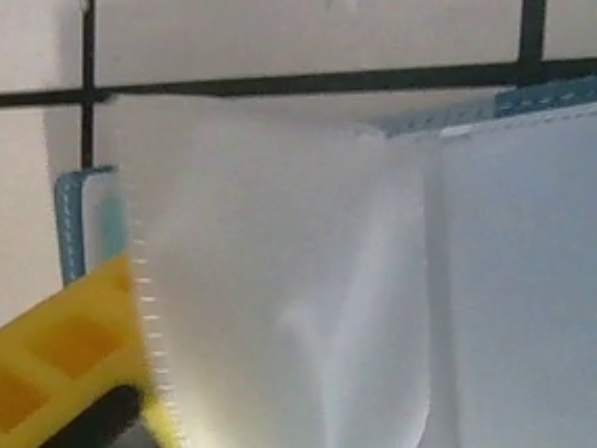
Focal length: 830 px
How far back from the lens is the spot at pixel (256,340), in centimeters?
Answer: 10.2
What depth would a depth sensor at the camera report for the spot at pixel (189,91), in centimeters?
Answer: 17.2
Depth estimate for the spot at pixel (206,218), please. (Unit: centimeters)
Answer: 10.3
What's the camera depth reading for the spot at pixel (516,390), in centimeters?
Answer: 13.1
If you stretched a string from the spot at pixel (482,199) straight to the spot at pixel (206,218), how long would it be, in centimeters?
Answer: 5.0
